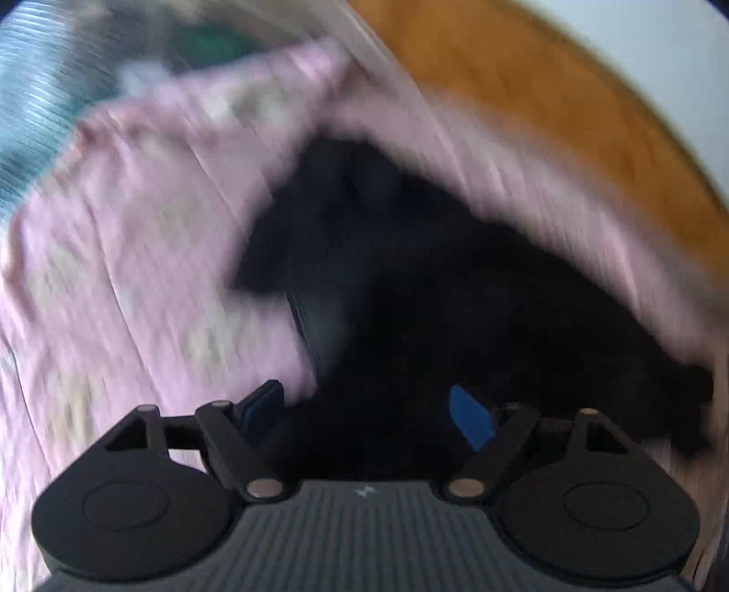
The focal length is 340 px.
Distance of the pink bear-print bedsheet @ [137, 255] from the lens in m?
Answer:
0.211
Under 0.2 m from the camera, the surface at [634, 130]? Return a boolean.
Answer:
False
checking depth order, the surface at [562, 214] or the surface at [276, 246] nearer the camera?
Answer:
surface at [276, 246]
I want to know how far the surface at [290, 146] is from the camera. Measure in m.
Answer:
0.308
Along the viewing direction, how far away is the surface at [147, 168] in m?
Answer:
0.245
